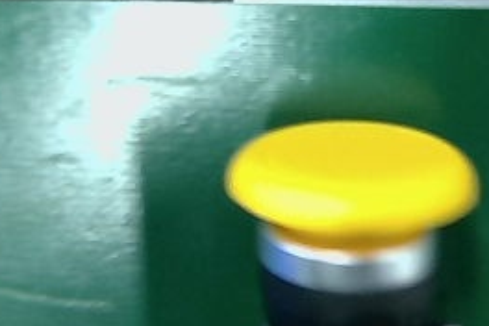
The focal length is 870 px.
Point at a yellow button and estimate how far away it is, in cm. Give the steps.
Location: (345, 186)
Endpoints: (226, 184), (476, 184)
Size in pixels = 476 - 226 = 250 px
Actual size ≈ 4.5 cm
Distance from the camera = focal length * actual size / size in pixels = 870 * 4.5 / 250 = 15.7 cm
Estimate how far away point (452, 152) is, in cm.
15.9
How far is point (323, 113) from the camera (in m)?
0.18
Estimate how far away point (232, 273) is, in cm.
18.3
